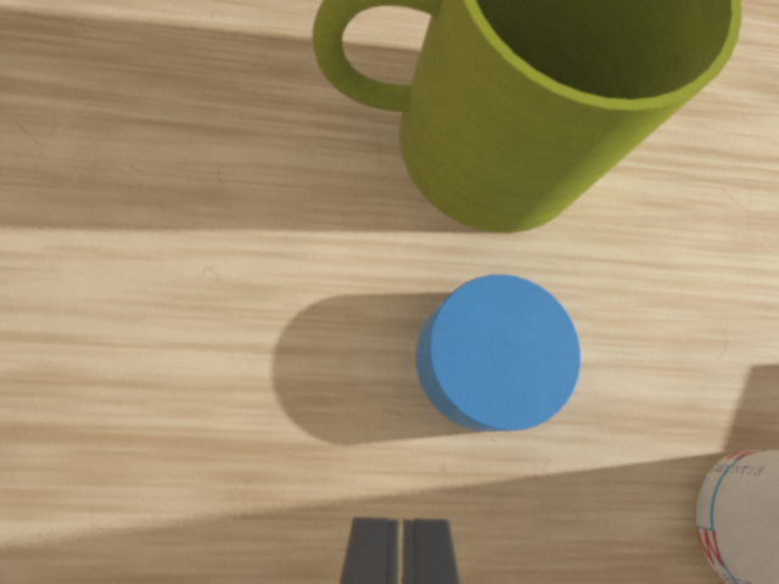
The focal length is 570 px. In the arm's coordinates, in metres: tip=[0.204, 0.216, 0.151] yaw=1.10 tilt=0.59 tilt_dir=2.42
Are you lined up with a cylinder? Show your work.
Cylinder: pixel (498, 354)
Spot straight below the gripper: (363, 507)
Offset right in the picture ≈ 0.042 m
Offset up in the picture ≈ 0.052 m
Picture right, in the arm's axes = (cos(yaw), sin(yaw)) = (cos(1.10), sin(1.10)) = (0.454, 0.891)
Picture up, in the arm's axes = (-sin(yaw), cos(yaw)) = (-0.891, 0.454)
Move = offset right * picture right + offset up * picture up = 0.042 * (0.454, 0.891) + 0.052 * (-0.891, 0.454) = (-0.027, 0.061) m
Target = tip + move = (0.204, 0.216) + (-0.027, 0.061) = (0.177, 0.277) m
Distance to move = sqrt((-0.027)^2 + 0.061^2) = 0.067 m
Lined up (within 0.02 m)? 0.067 >= 0.02, so no
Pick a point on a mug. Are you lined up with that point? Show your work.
Mug: pixel (520, 121)
Spot straight below the gripper: (363, 507)
Offset right in the picture ≈ 0.034 m
Offset up in the picture ≈ 0.109 m
Picture right, in the arm's axes = (cos(yaw), sin(yaw)) = (cos(1.10), sin(1.10)) = (0.454, 0.891)
Picture up, in the arm's axes = (-sin(yaw), cos(yaw)) = (-0.891, 0.454)
Move = offset right * picture right + offset up * picture up = 0.034 * (0.454, 0.891) + 0.109 * (-0.891, 0.454) = (-0.082, 0.080) m
Target = tip + move = (0.204, 0.216) + (-0.082, 0.080) = (0.122, 0.296) m
Distance to move = sqrt((-0.082)^2 + 0.080^2) = 0.115 m
Lined up (within 0.02 m)? 0.115 >= 0.02, so no
